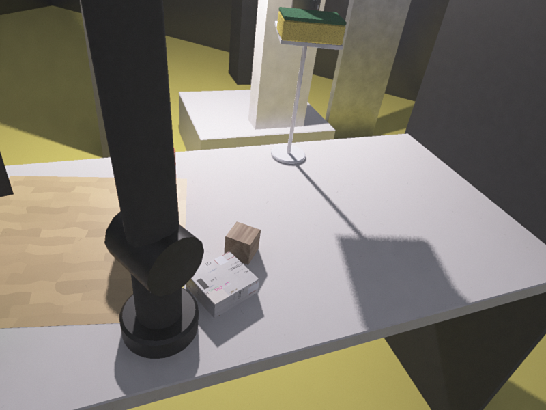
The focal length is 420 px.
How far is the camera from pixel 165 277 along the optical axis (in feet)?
1.44

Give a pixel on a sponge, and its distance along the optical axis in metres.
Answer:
(310, 26), 0.720 metres

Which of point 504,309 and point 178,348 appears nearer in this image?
point 178,348

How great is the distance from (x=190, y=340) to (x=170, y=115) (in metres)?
0.30

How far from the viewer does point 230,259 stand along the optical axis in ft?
2.05

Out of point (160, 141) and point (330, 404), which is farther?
point (330, 404)

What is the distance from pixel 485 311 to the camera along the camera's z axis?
37.41 inches

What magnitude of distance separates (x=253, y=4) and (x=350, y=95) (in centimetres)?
94.9

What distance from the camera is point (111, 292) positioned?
0.59 m

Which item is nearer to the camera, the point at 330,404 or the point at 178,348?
the point at 178,348

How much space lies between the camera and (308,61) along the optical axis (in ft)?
5.90

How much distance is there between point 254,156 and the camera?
0.93m

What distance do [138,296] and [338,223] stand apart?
412 mm

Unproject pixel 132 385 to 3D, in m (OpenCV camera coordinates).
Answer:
(-0.164, 0.210, 0.484)

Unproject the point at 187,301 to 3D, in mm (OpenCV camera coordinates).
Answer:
(-113, 126, 546)

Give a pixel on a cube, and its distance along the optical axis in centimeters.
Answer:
[242,242], 63.8 centimeters

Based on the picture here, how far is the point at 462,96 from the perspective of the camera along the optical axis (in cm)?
93.5

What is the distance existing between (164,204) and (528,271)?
65.1 centimetres

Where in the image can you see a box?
[222, 284]

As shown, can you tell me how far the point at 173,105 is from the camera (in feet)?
8.40
